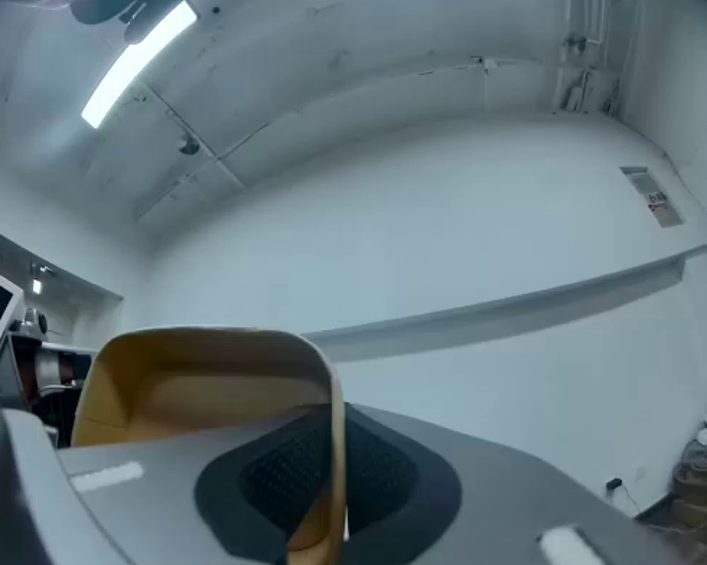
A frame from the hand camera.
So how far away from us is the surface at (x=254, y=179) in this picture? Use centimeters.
It's roughly 190 cm from the lens.
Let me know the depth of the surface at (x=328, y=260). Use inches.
50 in or so.
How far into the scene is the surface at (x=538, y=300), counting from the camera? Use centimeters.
It's about 98 cm away.
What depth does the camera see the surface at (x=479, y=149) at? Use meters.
The camera is 1.32 m from the surface at (x=479, y=149).
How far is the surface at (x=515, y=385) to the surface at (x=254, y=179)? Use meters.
It's about 2.51 m.
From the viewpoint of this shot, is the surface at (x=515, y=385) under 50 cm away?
no
